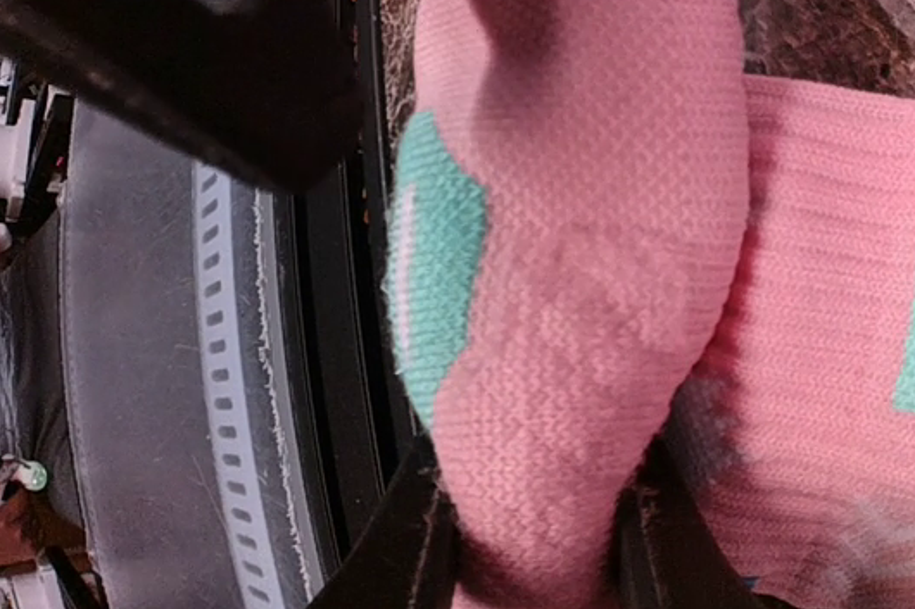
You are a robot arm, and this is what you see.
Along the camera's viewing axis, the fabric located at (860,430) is 6.7 centimeters out.
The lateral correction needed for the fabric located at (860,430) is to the right.
